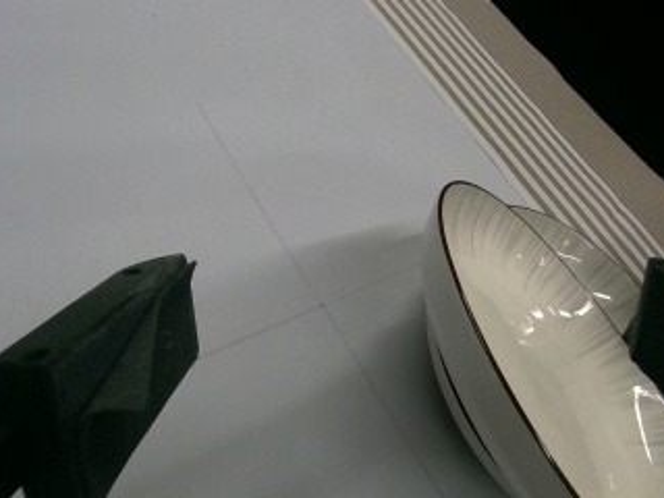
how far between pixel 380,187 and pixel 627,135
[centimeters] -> Roughly 46.0 centimeters.
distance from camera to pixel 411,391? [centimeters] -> Roughly 20.9 centimeters.
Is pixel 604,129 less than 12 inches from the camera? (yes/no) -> No.
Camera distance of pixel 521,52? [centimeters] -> Roughly 55.1 centimeters.
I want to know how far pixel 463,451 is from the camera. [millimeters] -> Roughly 201 millimeters.
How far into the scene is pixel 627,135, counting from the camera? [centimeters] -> Roughly 55.6 centimeters.
